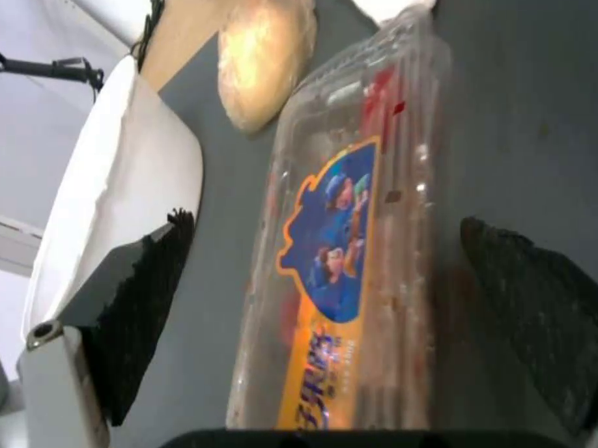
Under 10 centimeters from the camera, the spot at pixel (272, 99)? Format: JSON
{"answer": false}
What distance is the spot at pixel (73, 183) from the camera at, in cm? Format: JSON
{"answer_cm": 40.8}
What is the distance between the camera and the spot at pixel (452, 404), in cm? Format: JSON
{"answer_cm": 12.7}
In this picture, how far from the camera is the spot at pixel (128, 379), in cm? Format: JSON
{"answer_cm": 7.9}
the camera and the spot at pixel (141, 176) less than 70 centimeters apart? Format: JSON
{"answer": true}
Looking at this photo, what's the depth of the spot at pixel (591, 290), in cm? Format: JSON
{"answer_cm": 7.5}
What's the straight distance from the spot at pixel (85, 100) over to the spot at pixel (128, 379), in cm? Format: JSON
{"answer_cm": 123.4}
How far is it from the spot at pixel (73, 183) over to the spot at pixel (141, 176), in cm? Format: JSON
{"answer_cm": 20.4}
